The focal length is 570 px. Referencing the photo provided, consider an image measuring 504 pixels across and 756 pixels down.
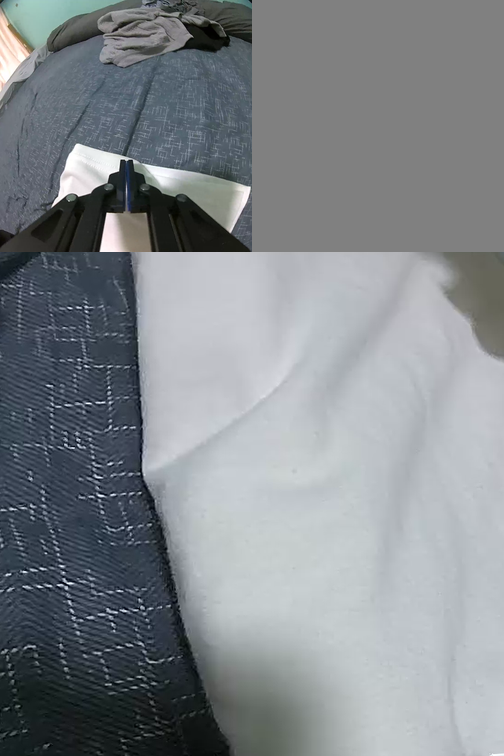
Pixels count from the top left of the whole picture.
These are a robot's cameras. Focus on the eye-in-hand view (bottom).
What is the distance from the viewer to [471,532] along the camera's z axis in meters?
0.16

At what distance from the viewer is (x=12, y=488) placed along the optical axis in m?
0.12

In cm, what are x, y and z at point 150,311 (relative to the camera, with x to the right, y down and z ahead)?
(-2.9, -5.3, 14.6)

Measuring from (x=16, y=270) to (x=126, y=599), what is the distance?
0.351 feet

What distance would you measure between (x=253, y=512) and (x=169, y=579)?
26 mm

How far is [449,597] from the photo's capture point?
140 millimetres

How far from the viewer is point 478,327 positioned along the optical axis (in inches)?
8.70

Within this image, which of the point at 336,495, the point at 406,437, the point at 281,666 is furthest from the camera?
the point at 406,437

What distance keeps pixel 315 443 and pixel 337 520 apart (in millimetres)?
22

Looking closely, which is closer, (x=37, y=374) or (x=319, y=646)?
(x=319, y=646)

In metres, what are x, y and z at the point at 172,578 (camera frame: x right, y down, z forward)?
(-0.019, 0.017, 0.132)

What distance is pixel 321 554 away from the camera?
0.412ft

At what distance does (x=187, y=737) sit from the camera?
11.2 centimetres

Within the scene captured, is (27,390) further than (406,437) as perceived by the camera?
No

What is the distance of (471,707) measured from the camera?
0.13 meters

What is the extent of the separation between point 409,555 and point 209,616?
56mm

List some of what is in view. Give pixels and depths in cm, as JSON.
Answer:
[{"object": "white garment", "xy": [401, 468], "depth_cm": 15.4}]

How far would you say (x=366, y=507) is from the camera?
13.8 centimetres
